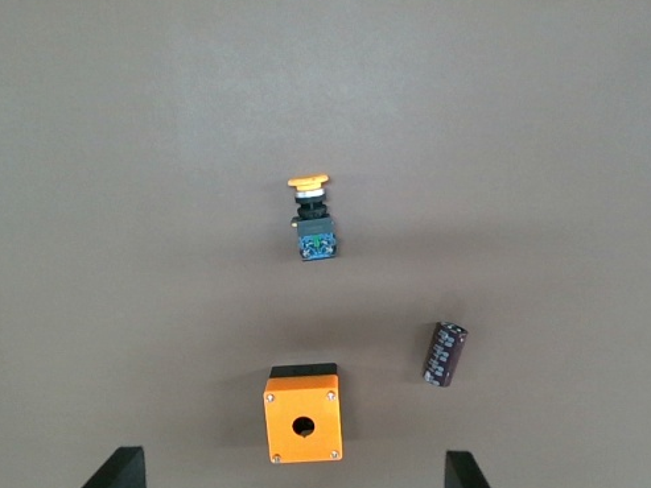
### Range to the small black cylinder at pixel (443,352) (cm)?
About 51.9 cm.

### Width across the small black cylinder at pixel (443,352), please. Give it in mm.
I'd put it at 32 mm.

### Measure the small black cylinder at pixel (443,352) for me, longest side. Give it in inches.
It's 2.6 in long.

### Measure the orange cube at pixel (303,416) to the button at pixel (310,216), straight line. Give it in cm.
approx 19.3 cm

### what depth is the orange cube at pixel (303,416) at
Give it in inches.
Close to 19.5 in.

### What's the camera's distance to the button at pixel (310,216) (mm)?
Somewhere near 489 mm.

